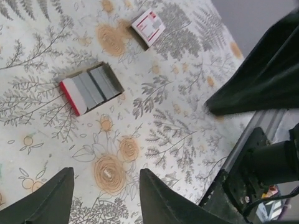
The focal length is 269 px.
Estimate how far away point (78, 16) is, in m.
0.315
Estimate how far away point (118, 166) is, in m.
0.281
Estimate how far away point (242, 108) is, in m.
0.182
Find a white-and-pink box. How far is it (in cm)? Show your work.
Position in the image: (147, 27)
Edges: (140, 15), (158, 37)
Span in pixels = √((158 - 140)² + (37 - 15)²) = 28 px
Physical span ≈ 4.0 cm
Distance = focal length × physical span / span in pixels = 269 × 4.0 / 28 = 38.4 cm
